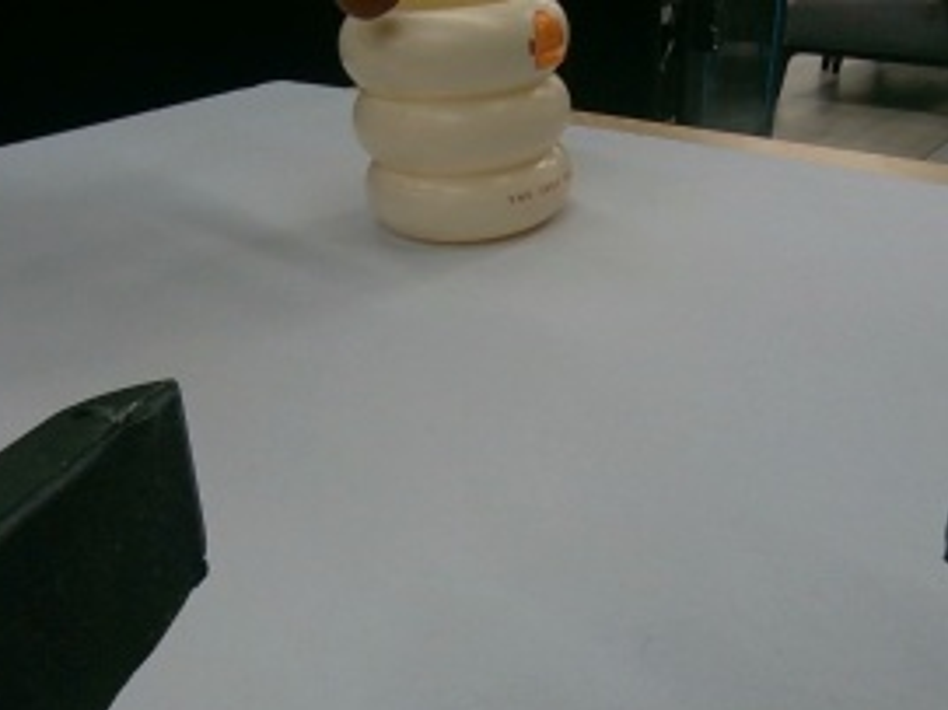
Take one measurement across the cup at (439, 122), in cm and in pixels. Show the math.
Physical span ≈ 9.6 cm
Endpoints: (355, 122), (564, 122)
Apparent span = 564 − 355 = 209 px
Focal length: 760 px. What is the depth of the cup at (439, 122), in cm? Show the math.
Distance = focal length × physical span / apparent span = 760 × 9.6 / 209 = 34.9 cm
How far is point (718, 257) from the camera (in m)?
0.335
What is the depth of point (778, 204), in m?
0.384
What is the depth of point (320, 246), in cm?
37.4
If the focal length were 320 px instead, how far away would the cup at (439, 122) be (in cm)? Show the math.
Distance = focal length × physical span / apparent span = 320 × 9.6 / 209 = 14.7 cm
